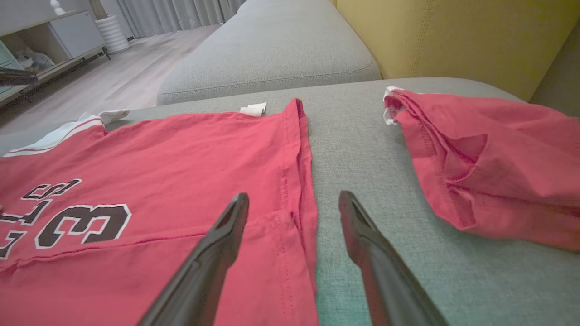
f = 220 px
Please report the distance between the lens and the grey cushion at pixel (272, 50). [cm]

It's roughly 53.7 cm from the lens.

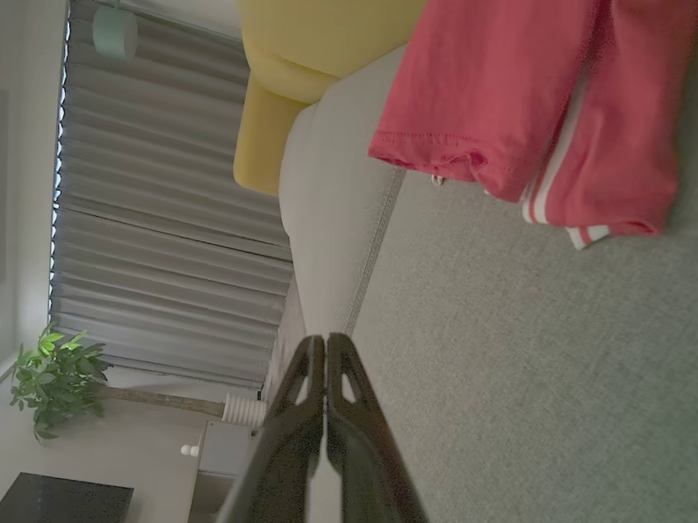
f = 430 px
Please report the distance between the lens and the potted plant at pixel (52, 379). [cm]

It's roughly 284.4 cm from the lens.

